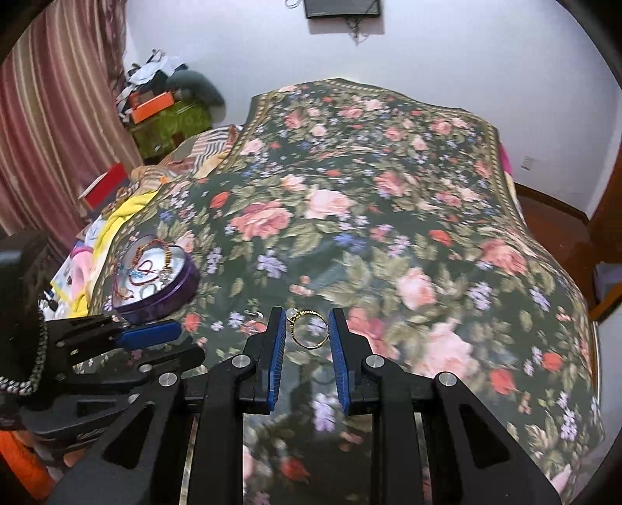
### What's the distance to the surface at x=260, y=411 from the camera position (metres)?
around 0.064 metres

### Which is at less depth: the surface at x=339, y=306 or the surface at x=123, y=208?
the surface at x=339, y=306

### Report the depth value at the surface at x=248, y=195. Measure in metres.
around 0.273 metres

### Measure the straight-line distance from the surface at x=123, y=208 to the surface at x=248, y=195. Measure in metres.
around 0.374 metres

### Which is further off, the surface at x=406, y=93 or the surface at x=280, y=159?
the surface at x=406, y=93

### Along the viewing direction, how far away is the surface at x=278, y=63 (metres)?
around 1.100 metres

